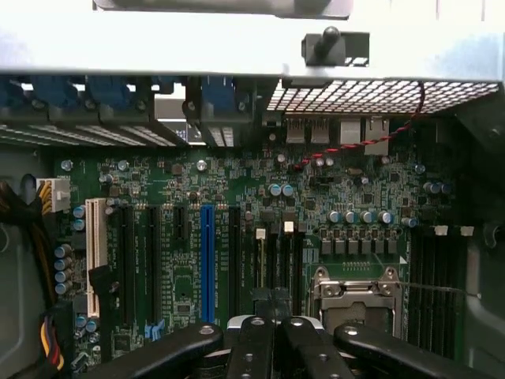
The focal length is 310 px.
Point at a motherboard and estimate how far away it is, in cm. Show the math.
Position in the image: (197, 228)
Edge pixels: (55, 261), (410, 236)
Apparent span = √((410 − 55)² + (261 − 236)²) = 356 px
Physical span ≈ 27.4 cm
Distance from the camera = focal length × physical span ÷ apparent span = 310 × 27.4 ÷ 356 = 23.9 cm
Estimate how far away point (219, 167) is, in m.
0.239
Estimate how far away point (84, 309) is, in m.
0.234
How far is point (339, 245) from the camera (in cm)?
23.9
